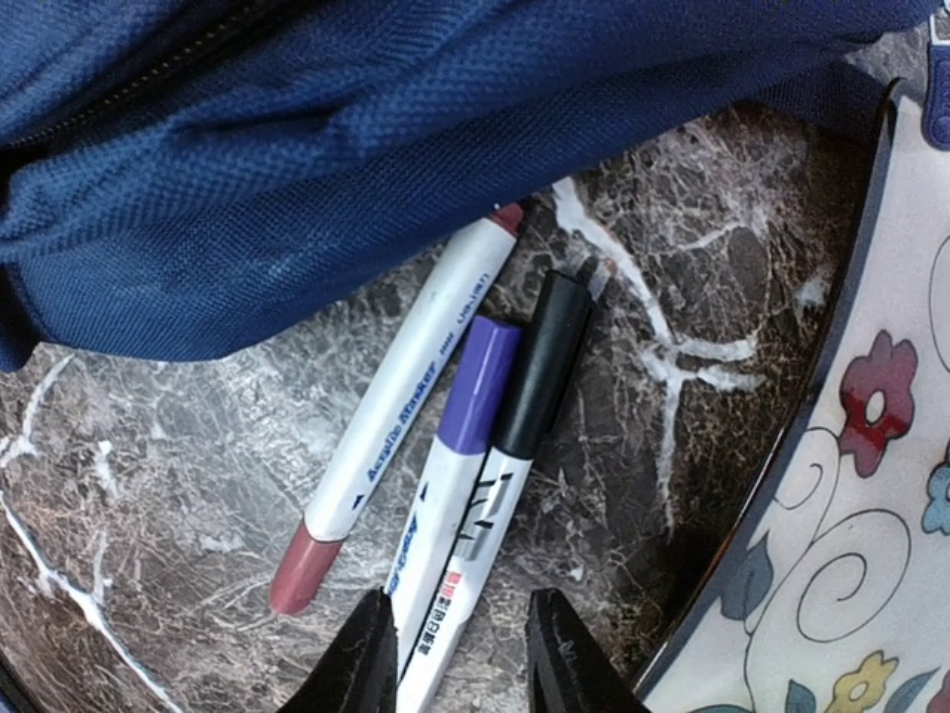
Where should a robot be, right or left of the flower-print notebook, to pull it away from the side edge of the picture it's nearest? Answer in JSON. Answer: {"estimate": "left"}
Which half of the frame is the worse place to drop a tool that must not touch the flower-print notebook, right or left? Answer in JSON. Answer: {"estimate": "right"}
